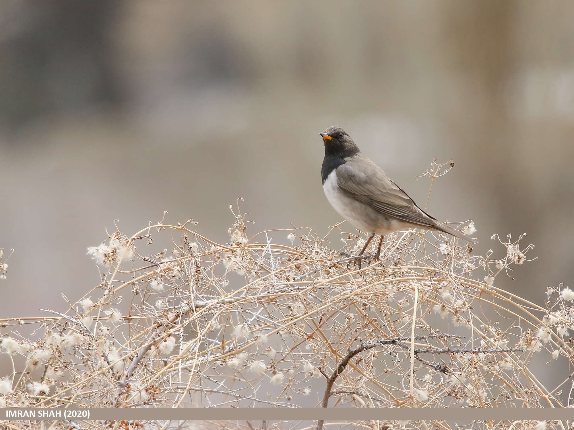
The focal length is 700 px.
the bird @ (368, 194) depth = 787 millimeters
